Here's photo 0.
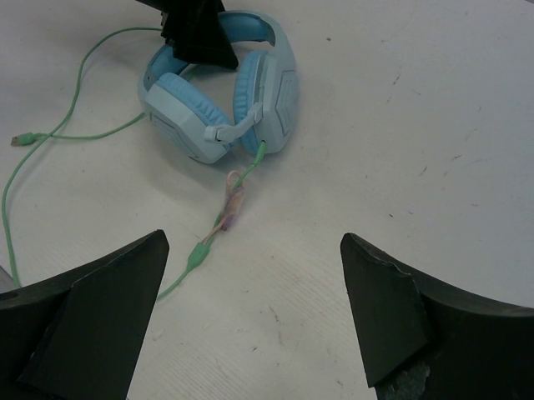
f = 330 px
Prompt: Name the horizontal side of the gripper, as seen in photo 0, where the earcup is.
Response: left

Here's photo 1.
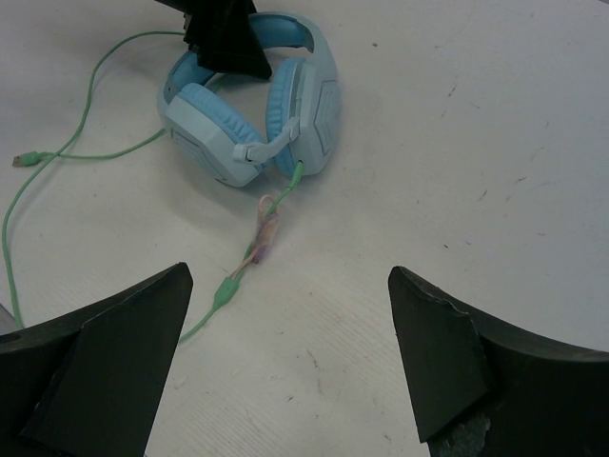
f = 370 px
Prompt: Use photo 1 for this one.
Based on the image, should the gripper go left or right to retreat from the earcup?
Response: right

